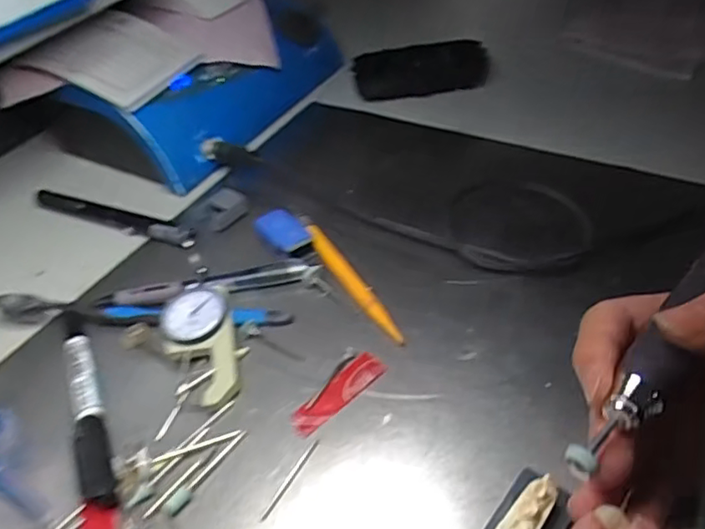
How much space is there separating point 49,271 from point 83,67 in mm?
146

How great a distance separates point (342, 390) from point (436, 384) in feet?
0.16

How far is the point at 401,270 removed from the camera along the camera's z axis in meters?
0.37

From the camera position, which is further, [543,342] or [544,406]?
[543,342]

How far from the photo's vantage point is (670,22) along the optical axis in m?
0.65

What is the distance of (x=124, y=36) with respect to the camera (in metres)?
0.46

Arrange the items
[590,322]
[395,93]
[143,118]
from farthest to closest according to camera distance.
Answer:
[395,93] > [143,118] > [590,322]

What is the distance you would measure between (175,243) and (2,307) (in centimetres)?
11.0

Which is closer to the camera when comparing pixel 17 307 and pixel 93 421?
pixel 93 421

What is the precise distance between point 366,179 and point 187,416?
0.697 feet

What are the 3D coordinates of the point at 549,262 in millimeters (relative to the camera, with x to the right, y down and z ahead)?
(115, -1, 354)

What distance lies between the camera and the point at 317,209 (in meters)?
0.42

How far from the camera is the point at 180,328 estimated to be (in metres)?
0.34

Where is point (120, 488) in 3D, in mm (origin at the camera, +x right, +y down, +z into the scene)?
(-109, 105, 287)

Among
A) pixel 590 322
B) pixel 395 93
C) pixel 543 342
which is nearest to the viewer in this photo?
pixel 590 322

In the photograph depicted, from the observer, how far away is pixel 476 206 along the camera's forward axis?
39.4 cm

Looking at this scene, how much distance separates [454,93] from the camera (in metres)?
0.54

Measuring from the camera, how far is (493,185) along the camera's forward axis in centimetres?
39.6

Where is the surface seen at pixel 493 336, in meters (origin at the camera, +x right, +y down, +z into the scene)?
(0.076, 0.039, 0.329)

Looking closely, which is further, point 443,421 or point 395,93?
point 395,93

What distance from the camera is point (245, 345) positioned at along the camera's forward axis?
1.124 feet

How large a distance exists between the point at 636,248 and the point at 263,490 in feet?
0.84

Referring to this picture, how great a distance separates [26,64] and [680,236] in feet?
1.50
